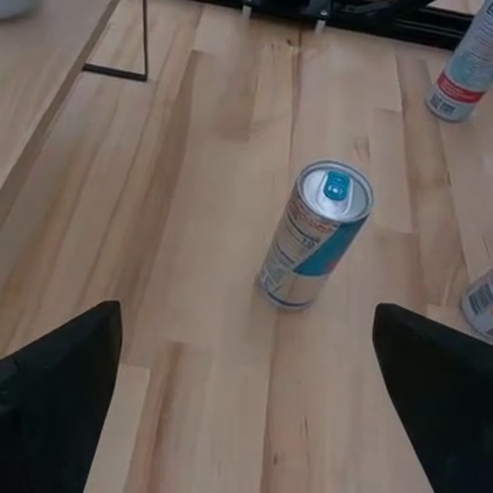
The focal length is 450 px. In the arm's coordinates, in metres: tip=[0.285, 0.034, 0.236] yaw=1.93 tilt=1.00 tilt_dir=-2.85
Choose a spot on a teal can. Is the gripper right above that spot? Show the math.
Teal can: pixel (312, 237)
Spot straight below the gripper: (202, 492)
Offset right in the picture ≈ 0.064 m
Offset up in the picture ≈ 0.133 m
Picture right, in the arm's axes = (cos(yaw), sin(yaw)) = (cos(1.93), sin(1.93)) = (-0.352, 0.936)
Picture up, in the arm's axes = (-sin(yaw), cos(yaw)) = (-0.936, -0.352)
Move = offset right * picture right + offset up * picture up = 0.064 * (-0.352, 0.936) + 0.133 * (-0.936, -0.352) = (-0.147, 0.013) m
Goal = tip + move = (0.285, 0.034) + (-0.147, 0.013) = (0.138, 0.047) m
Length of the move = sqrt((-0.147)^2 + 0.013^2) = 0.148 m
Lined up (within 0.02 m)? 0.148 >= 0.02, so no
